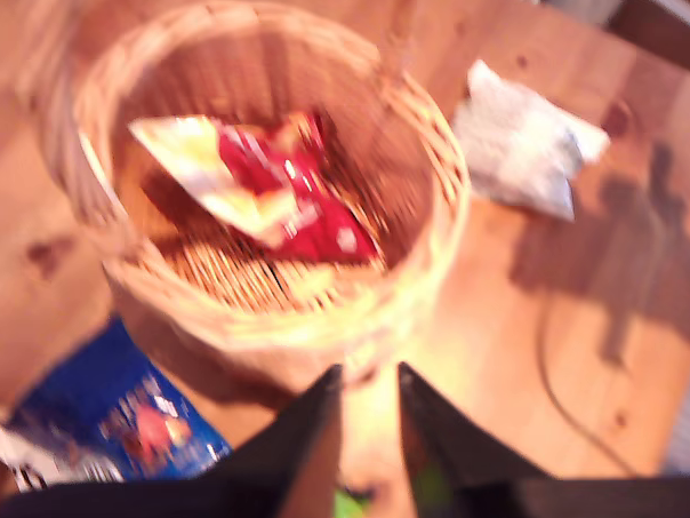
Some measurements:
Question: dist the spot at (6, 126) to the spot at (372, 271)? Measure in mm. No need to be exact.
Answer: 294 mm.

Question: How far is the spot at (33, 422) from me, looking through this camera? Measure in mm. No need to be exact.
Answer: 246 mm.

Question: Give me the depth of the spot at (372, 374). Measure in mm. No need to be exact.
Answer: 338 mm.

